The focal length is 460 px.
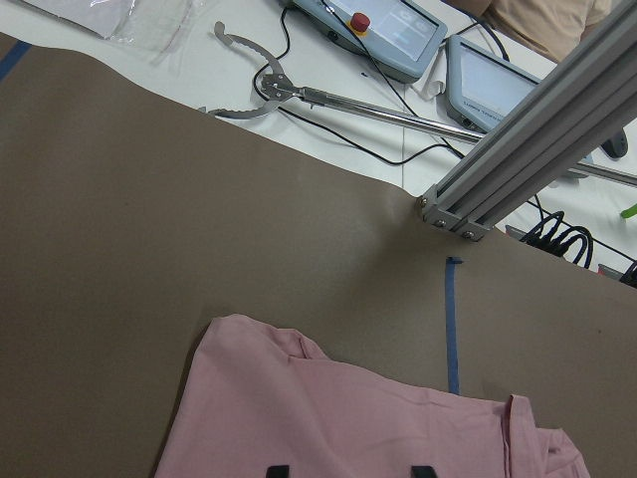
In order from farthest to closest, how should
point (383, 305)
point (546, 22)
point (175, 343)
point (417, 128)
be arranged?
point (546, 22)
point (417, 128)
point (383, 305)
point (175, 343)

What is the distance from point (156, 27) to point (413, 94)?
396 mm

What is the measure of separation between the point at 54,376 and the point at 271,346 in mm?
132

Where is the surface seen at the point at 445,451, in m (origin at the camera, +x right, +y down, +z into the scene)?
(0.091, 0.152, 0.334)

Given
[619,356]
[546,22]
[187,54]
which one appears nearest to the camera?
[619,356]

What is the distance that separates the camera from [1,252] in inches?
11.10

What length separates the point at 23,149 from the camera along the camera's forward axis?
1.052 ft

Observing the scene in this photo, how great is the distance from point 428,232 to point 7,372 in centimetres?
34.6

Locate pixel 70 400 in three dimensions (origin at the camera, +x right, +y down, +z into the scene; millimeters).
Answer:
(-139, 89, 258)

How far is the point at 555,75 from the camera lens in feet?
1.05

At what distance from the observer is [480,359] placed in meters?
0.39

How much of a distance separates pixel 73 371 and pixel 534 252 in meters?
0.45

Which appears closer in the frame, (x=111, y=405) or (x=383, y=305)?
(x=111, y=405)

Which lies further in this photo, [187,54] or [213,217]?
[187,54]

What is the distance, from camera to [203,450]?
27.0 centimetres

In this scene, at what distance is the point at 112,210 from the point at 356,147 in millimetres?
380

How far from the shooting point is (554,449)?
1.227 ft

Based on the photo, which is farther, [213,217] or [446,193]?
[446,193]

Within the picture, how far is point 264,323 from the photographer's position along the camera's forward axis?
0.33m

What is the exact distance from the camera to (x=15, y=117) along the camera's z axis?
1.083ft

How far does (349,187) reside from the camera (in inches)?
17.05

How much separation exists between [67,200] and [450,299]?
0.32 metres

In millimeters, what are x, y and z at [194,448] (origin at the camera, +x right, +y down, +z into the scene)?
(-72, 120, 269)
